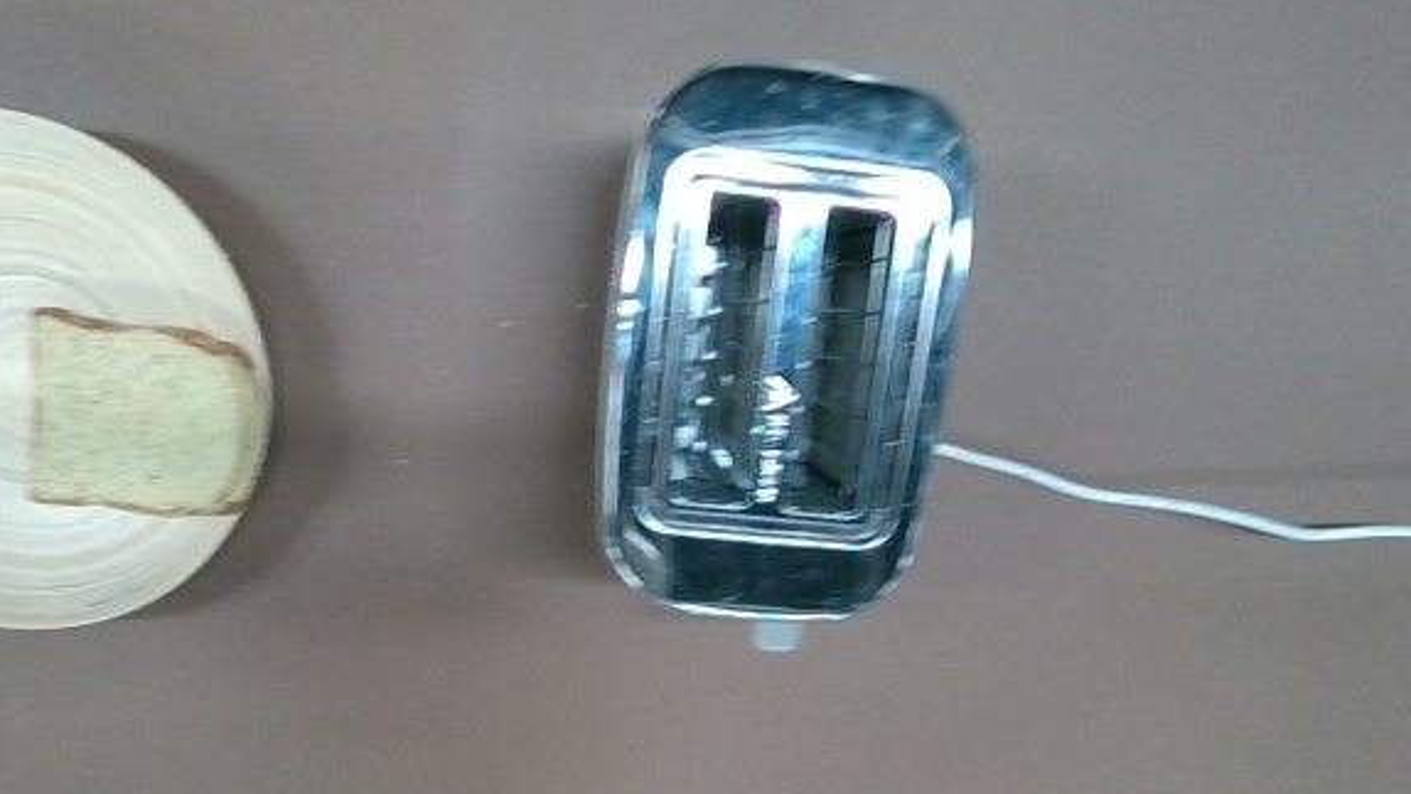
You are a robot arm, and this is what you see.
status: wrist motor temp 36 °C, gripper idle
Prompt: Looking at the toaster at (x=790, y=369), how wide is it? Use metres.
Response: roughly 0.156 m

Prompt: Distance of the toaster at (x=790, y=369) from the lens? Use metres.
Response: roughly 0.426 m

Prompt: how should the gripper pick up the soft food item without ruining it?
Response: Grip it lightly by its edges so it doesn't get squashed or torn.

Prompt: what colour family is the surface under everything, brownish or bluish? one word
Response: brownish

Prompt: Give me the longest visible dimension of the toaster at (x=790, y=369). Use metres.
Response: roughly 0.244 m

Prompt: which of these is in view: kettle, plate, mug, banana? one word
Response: plate

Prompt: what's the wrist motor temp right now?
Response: 36 °C

